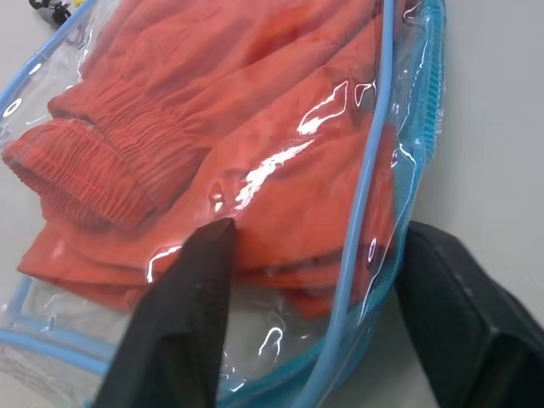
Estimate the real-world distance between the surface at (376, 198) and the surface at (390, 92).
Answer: Estimated: 4 centimetres.
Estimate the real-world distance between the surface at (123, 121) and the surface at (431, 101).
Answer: Estimated: 12 centimetres.
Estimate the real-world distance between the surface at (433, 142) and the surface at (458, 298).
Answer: Estimated: 6 centimetres.
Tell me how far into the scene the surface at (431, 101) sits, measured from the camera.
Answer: It's 11 centimetres away.
